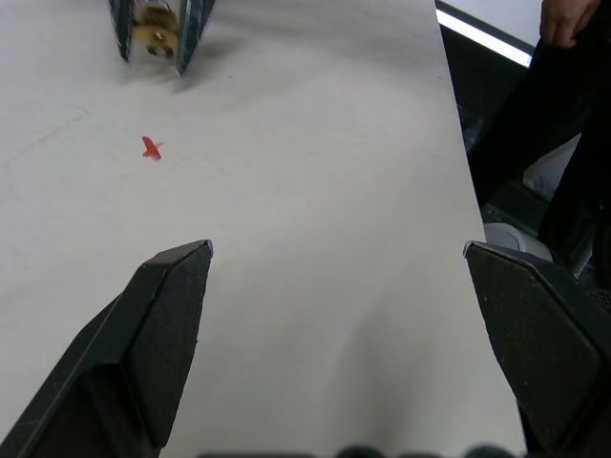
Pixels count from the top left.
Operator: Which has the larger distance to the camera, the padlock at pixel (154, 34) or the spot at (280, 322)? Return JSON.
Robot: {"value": "padlock at pixel (154, 34)"}
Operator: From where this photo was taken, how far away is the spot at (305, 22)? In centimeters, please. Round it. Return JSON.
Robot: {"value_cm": 26}
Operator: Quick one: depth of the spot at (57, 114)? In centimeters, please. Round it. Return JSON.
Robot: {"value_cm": 15}
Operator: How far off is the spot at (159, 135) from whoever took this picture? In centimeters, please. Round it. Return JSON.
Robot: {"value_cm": 16}
